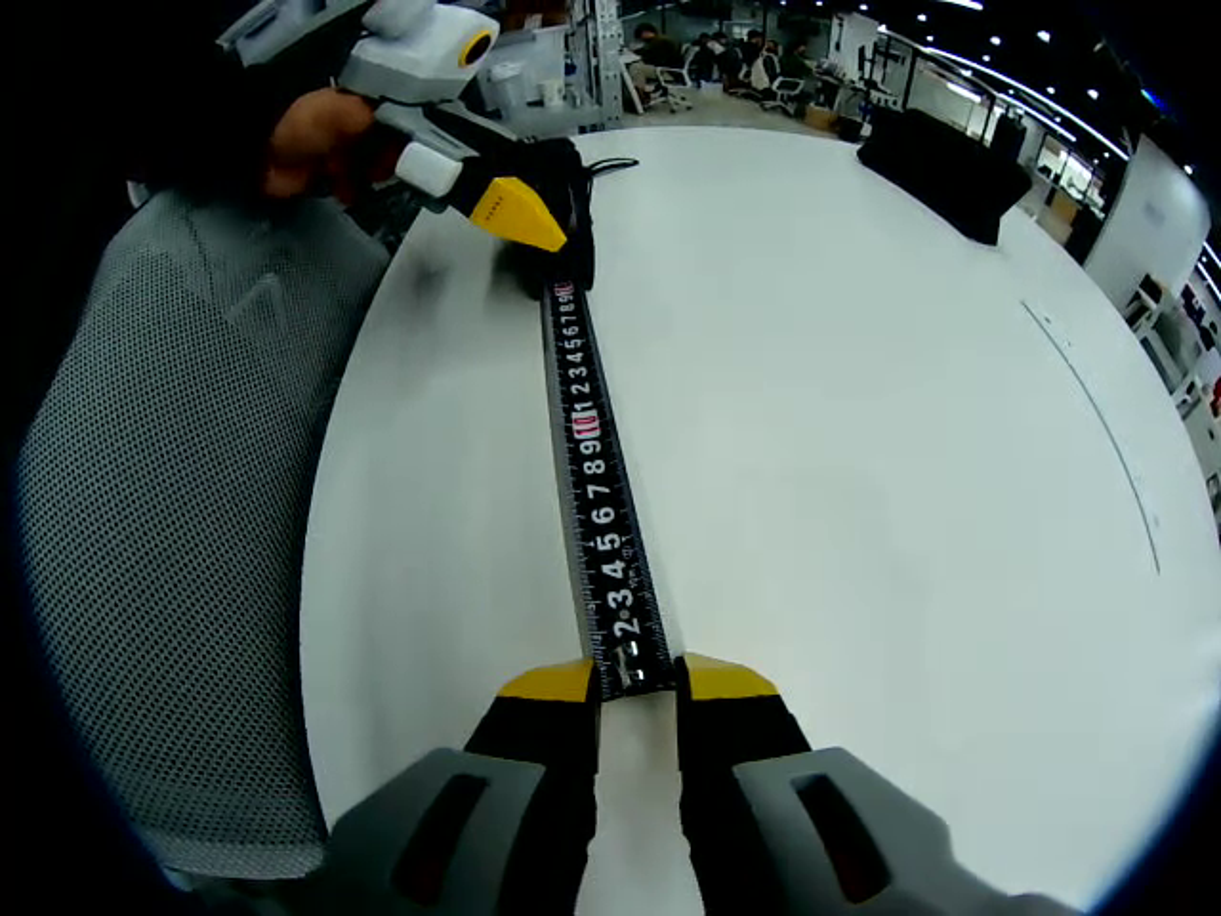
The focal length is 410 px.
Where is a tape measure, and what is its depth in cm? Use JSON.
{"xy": [613, 582], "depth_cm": 12.6}
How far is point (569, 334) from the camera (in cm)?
18.6
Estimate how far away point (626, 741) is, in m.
0.114
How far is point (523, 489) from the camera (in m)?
0.162
